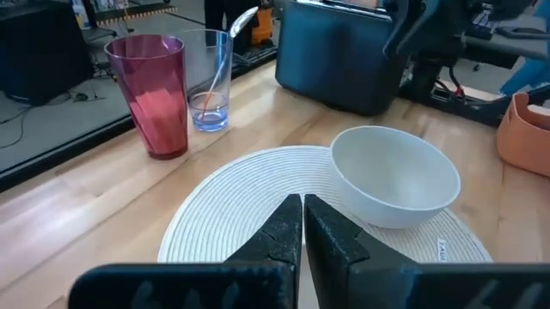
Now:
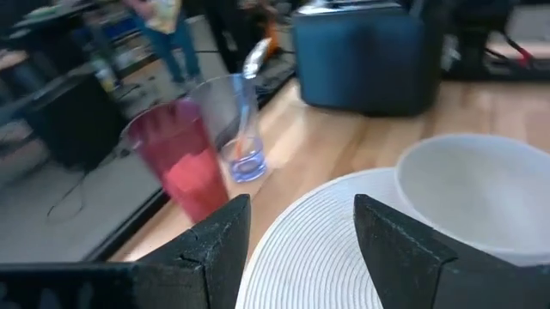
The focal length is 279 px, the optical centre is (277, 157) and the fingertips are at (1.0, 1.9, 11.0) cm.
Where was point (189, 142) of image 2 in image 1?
[167, 73]
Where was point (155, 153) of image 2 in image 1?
[133, 69]
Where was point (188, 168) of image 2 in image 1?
[159, 97]
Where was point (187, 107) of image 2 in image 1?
[172, 40]
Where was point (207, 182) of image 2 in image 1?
[173, 115]
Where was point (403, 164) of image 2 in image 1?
[339, 139]
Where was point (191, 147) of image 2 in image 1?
[167, 80]
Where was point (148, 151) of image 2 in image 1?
[126, 69]
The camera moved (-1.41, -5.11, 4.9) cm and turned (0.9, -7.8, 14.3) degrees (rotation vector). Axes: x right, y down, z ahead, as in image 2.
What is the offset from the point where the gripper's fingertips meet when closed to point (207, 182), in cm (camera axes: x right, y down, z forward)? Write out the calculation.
Match in image 1: (173, 115)
Lens distortion: small
Without the rotation = (173, 115) rotated by (-0.9, 7.8, -14.3) degrees = (208, 142)
Parallax in y = 142 − 182 = -40 px
Pixels from centre = 142 − 157 = -15 px
Depth = (focal length × move down − pixels from centre × move ahead) / parallax = (279 × (-5.11) − (-15) × 4.9) / (-40) = (-1425.69 − (-73.5)) / (-40) = -1352.19 / (-40) = 33.8 cm
Right of the camera = (x − centre x) × depth / focal length = (207 − 277) × 33.8 / 279 = -8.5 cm
Down from the camera = (y − centre y) × depth / focal length = (182 − 157) × 33.8 / 279 = 3.0 cm
Offset = (right, down, depth) − fingertips = (-8.5, 3.0, 33.8) − (1.0, 1.9, 11.0) = (-9.5, 1.1, 22.8) cm
If I closed now, would that point be between the fingertips? no
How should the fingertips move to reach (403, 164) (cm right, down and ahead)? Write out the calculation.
Match in image 1: (339, 139)
Lens distortion: small
Without the rotation = (339, 139) rotated by (-0.9, 7.8, -14.3) degrees = (374, 123)
Parallax in y = 123 − 164 = -41 px
Pixels from centre = 123 − 157 = -34 px
Depth = (focal length × move down − pixels from centre × move ahead) / parallax = (279 × (-5.11) − (-34) × 4.9) / (-41) = (-1425.69 − (-166.6)) / (-41) = -1259.09 / (-41) = 30.7 cm
Right of the camera = (x − centre x) × depth / focal length = (403 − 277) × 30.7 / 279 = 13.9 cm
Down from the camera = (y − centre y) × depth / focal length = (164 − 157) × 30.7 / 279 = 0.8 cm
Offset = (right, down, depth) − fingertips = (13.9, 0.8, 30.7) − (1.0, 1.9, 11.0) = (12.9, -1.1, 19.7) cm
If I closed now, would that point be between the fingertips? no
